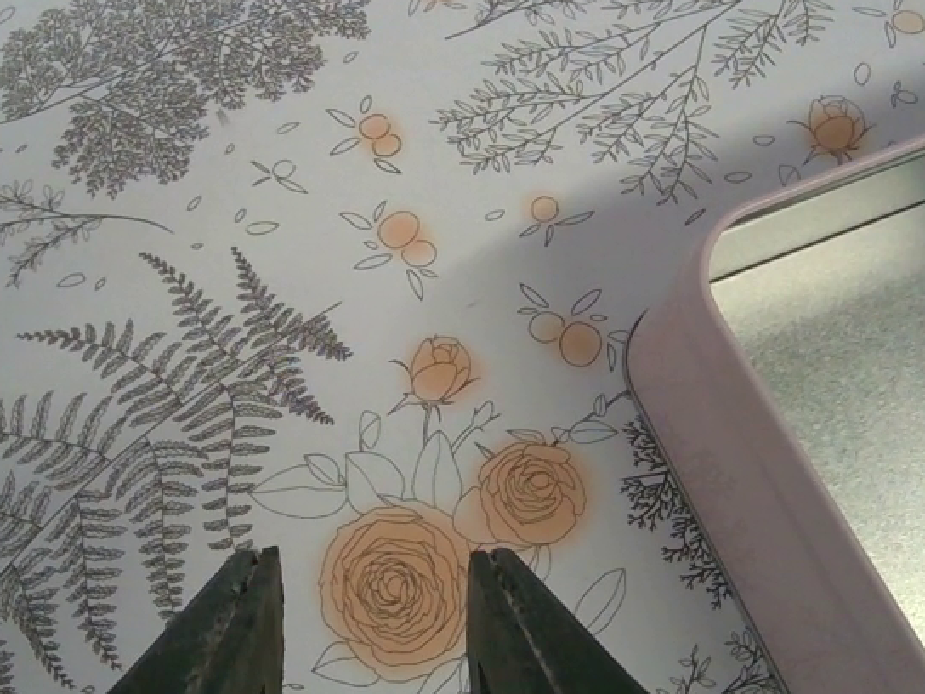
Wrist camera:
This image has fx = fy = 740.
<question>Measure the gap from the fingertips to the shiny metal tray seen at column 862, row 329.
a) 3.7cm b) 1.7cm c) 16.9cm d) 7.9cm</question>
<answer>c) 16.9cm</answer>
